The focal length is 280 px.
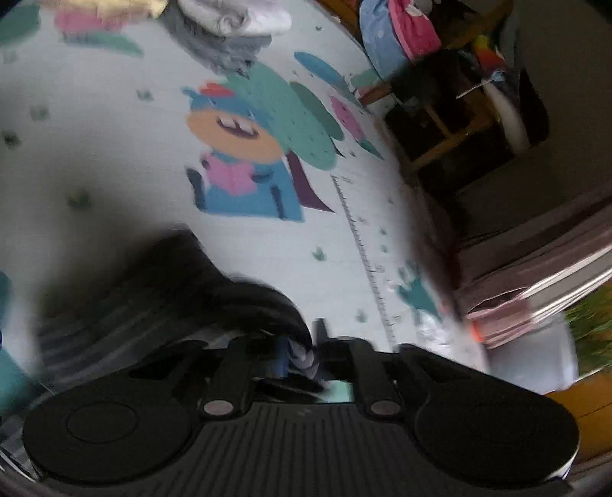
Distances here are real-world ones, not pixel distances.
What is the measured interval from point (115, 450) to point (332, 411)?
0.157ft

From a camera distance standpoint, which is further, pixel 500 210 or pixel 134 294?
pixel 500 210

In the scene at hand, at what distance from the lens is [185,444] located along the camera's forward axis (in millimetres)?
44

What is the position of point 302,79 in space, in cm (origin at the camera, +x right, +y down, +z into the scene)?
(0.6, -42.1, 57.0)

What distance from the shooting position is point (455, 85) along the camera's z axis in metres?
0.708

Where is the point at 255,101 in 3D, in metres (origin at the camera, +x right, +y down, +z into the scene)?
(-0.070, -0.245, 0.391)

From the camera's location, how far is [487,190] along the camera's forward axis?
998mm

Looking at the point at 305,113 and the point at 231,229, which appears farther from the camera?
the point at 305,113

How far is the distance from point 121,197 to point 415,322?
1.578ft

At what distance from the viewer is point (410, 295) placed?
500 millimetres

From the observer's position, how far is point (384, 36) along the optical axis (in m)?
0.735

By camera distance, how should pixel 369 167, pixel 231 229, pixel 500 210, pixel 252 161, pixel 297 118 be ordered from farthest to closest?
pixel 500 210 > pixel 369 167 > pixel 297 118 > pixel 252 161 > pixel 231 229

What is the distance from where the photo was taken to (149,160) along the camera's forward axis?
0.750ft

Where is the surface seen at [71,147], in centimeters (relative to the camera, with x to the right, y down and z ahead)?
(-19.8, -9.7, 17.2)

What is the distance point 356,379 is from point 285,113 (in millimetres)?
465

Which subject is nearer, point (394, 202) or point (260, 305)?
point (260, 305)

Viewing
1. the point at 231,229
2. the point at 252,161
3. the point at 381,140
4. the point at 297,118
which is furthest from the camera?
the point at 381,140

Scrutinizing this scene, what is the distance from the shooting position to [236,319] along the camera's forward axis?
0.137 meters

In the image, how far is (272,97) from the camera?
43.1cm

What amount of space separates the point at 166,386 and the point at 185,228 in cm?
19.5

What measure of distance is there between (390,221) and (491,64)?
71.3 centimetres

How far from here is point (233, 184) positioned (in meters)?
0.295

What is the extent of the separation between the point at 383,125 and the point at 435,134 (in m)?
0.268
